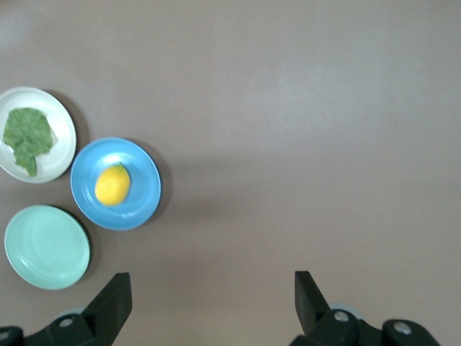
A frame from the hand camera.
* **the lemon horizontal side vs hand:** left
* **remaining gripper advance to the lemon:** 39.0 centimetres
